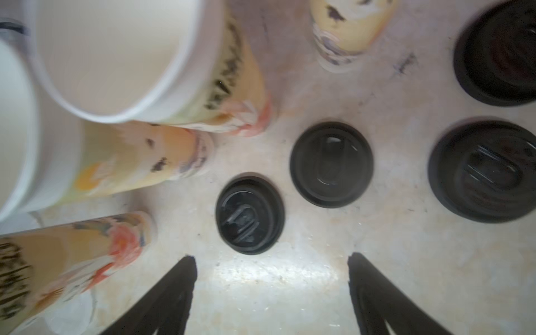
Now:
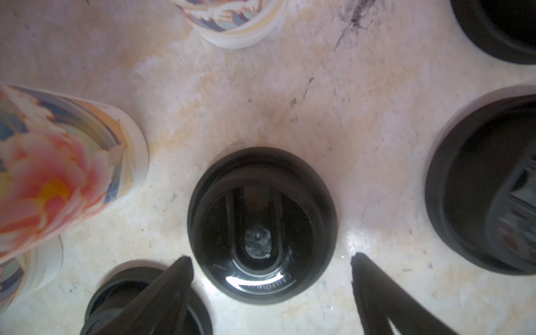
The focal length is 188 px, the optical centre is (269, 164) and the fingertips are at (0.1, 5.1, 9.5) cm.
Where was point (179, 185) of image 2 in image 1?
[288, 135]
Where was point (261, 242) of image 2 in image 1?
[331, 169]
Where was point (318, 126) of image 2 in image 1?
[371, 118]
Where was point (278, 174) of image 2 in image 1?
[349, 134]
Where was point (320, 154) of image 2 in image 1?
[370, 132]
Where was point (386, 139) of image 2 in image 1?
[409, 131]
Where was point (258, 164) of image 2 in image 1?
[338, 128]
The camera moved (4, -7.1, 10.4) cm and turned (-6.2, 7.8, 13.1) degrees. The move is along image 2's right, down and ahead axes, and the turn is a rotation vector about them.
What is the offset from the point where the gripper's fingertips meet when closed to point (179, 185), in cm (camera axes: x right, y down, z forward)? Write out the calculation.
Same point in image 1: (288, 135)
Lens distortion: small
Without the rotation = (288, 135) rotated by (6.2, -7.8, -13.1) degrees = (253, 113)
Shift in x = 253 - 179 = 74 px
Pixels from centre = 253 - 269 = -16 px
Depth = (focal length * move right - pixels from centre * move ahead) / shift = (188 * 4 - (-16) * 10.4) / 74 = (752 - (-166.4)) / 74 = 918.4 / 74 = 12.4 cm
Right of the camera = (x - centre x) * depth / focal length = (179 - 269) * 12.4 / 188 = -5.9 cm
Down from the camera = (y - centre y) * depth / focal length = (185 - 164) * 12.4 / 188 = 1.4 cm
Offset = (right, down, depth) - fingertips = (-5.9, 1.4, 12.4) - (0.1, 5.1, 9.5) = (-6.0, -3.7, 2.9) cm
Between the fingers? no
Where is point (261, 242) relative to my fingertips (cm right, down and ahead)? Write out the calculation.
Same point in image 1: (331, 169)
Lens distortion: small
Without the rotation = (331, 169) rotated by (6.2, -7.8, -13.1) degrees = (301, 138)
Shift in y = 138 - 242 = -104 px
Pixels from centre = 138 - 164 = -26 px
Depth = (focal length * move down - pixels from centre * move ahead) / shift = (188 * (-7.1) - (-26) * 10.4) / (-104) = (-1334.8 - (-270.4)) / (-104) = -1064.4 / (-104) = 10.2 cm
Right of the camera ≈ -0.4 cm
Down from the camera ≈ 3.9 cm
Offset = (right, down, depth) - fingertips = (-0.4, 3.9, 10.2) - (0.1, 5.1, 9.5) = (-0.5, -1.2, 0.7) cm
Between the fingers? maybe
